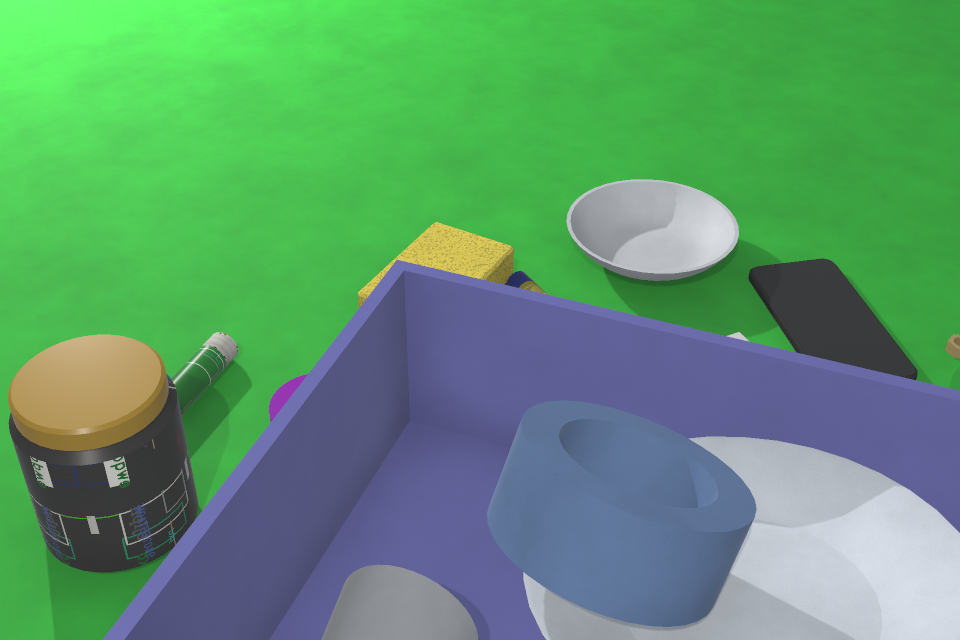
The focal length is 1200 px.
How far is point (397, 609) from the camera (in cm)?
56.0
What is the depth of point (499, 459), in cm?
73.8
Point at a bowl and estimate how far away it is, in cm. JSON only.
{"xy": [652, 229], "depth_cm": 94.0}
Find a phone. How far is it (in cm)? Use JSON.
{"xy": [828, 316], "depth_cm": 84.6}
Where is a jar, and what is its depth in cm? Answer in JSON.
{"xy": [103, 452], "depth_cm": 61.5}
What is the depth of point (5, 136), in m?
1.057
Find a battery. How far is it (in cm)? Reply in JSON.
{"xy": [203, 368], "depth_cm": 78.1}
